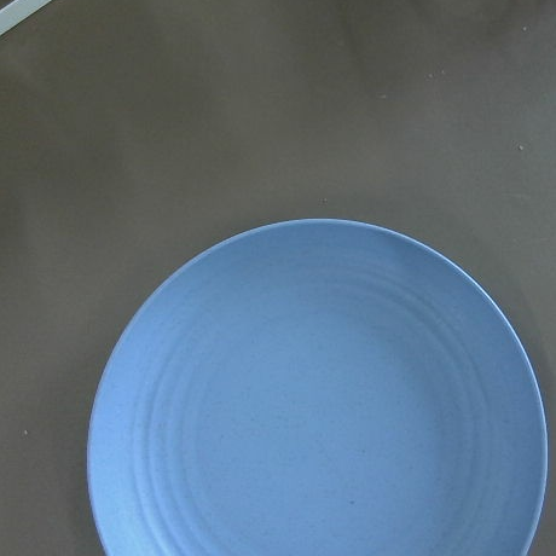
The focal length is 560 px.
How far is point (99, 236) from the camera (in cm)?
31.6
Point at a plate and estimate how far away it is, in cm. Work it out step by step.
Pixel: (317, 398)
Opposite edges: (98, 387), (538, 387)
Size in the image = 538 - 98 = 440 px
Physical size: about 22.3 cm
Depth = focal length * physical size / size in the image = 560 * 22.3 / 440 = 28.4 cm
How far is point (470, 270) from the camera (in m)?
0.324
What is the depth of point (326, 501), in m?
0.295
